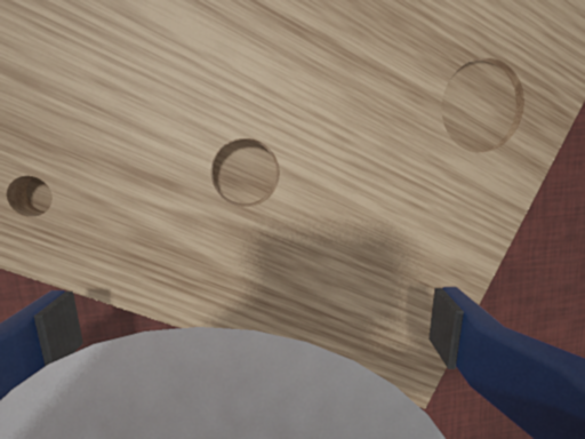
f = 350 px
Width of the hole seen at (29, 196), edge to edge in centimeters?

1.4

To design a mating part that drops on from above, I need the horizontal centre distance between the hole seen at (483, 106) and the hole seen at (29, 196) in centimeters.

16.4

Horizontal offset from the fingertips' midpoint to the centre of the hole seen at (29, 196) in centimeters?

7.9

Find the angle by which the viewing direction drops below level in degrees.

77

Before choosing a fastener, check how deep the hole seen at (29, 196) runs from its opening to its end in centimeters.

1.1

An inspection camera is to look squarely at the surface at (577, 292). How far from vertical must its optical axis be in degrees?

0

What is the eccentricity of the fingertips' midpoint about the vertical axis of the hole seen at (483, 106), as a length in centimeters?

11.2

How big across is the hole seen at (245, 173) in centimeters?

2.4

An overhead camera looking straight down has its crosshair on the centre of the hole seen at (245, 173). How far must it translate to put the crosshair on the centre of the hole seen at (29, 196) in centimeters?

7.1

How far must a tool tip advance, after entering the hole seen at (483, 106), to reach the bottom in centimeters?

0.4

